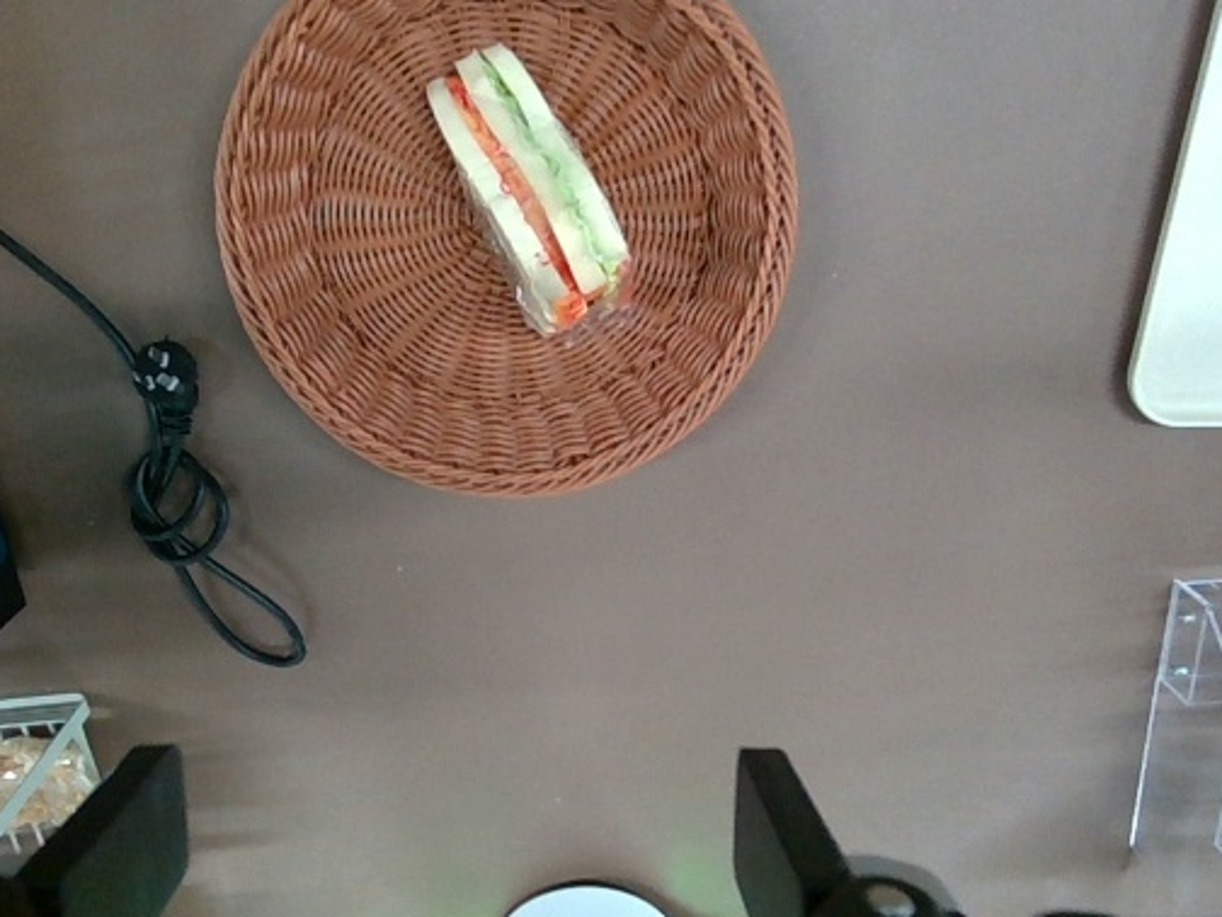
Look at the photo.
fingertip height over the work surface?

The tool tip's height over the work surface is 40.7 centimeters.

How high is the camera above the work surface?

The camera is 54.0 centimeters above the work surface.

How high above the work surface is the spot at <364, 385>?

The spot at <364, 385> is 3.1 centimeters above the work surface.

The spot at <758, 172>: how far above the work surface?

Relative to the work surface, the height of the spot at <758, 172> is 5.2 centimeters.

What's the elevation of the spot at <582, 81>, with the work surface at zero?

The spot at <582, 81> is 1.7 centimeters above the work surface.

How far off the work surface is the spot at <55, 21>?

Measured up from the work surface, the spot at <55, 21> is at 0.0 centimeters.

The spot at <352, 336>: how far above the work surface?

The spot at <352, 336> is 1.7 centimeters above the work surface.

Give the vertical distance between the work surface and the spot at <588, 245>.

Measured up from the work surface, the spot at <588, 245> is at 11.7 centimeters.

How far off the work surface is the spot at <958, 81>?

The spot at <958, 81> is 0.0 centimeters above the work surface.

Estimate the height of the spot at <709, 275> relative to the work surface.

Measured up from the work surface, the spot at <709, 275> is at 2.2 centimeters.

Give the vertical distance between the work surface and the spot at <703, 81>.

Relative to the work surface, the height of the spot at <703, 81> is 3.4 centimeters.

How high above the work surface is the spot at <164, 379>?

Measured up from the work surface, the spot at <164, 379> is at 3.3 centimeters.

